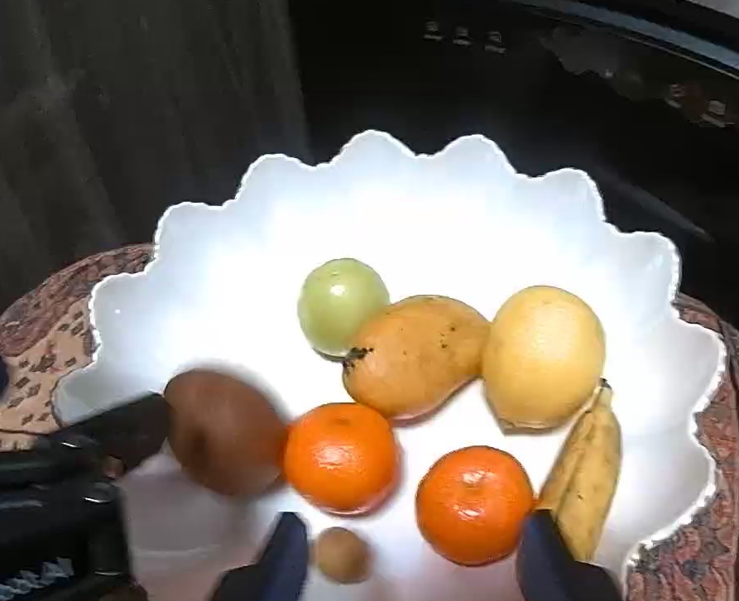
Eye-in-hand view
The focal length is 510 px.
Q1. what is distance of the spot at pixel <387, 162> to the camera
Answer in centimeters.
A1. 29.8 cm

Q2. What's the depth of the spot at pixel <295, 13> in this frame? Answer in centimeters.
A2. 44.6 cm

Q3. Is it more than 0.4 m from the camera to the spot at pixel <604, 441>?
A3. Nope

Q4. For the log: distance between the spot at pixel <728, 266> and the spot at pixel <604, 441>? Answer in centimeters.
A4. 22.3 cm

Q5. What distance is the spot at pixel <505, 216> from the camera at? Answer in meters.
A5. 0.277 m

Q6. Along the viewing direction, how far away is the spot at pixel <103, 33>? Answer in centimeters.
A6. 36.6 cm

